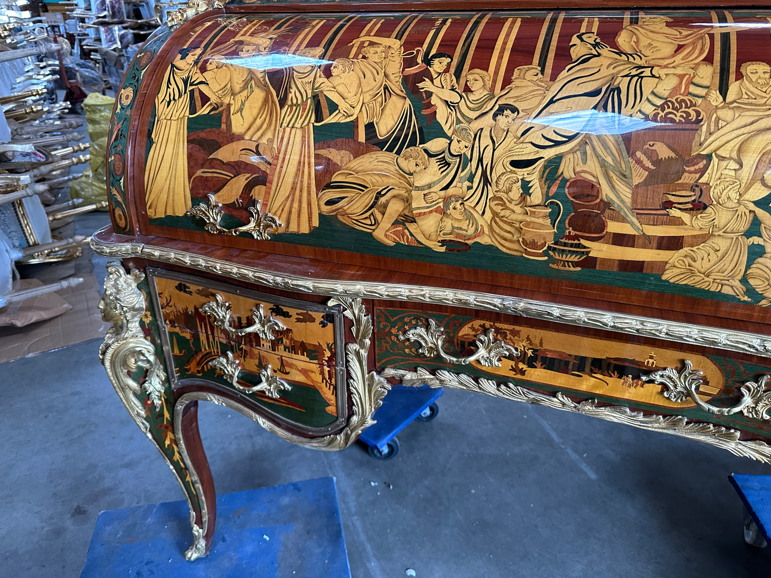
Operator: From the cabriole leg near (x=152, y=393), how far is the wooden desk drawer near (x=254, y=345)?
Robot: approx 318 mm
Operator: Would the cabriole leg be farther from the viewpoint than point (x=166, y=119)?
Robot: yes
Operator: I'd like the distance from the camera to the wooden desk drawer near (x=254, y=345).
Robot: 1165 mm from the camera.
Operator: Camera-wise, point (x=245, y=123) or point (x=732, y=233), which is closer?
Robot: Point (x=732, y=233) sits closer.
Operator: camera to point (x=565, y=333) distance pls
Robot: Its depth is about 944 mm.
